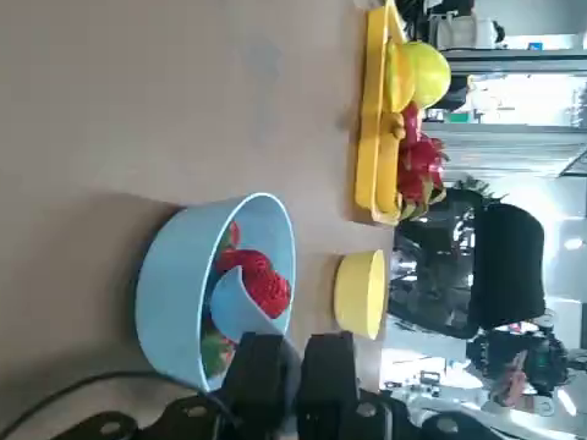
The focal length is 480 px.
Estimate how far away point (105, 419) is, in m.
0.10
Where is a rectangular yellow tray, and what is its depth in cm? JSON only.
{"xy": [377, 149], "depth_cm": 65.6}
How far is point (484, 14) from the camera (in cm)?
598.3
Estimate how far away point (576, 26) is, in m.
5.67
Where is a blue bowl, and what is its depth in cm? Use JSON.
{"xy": [181, 253], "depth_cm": 22.5}
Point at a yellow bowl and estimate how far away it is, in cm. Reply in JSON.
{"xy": [361, 281], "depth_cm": 57.8}
